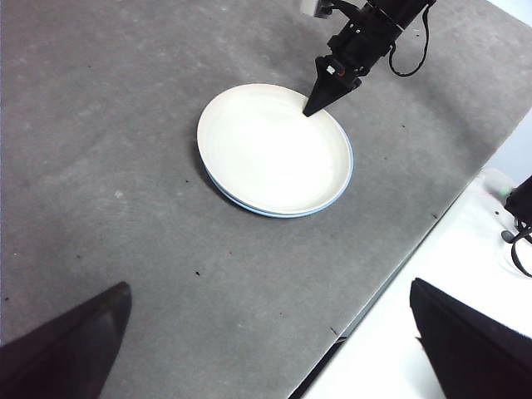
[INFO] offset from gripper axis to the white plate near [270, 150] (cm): 0.3 left, then 4.4 down
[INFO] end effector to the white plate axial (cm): 39.6
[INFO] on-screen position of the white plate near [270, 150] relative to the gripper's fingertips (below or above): above
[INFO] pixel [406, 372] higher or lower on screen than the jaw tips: lower
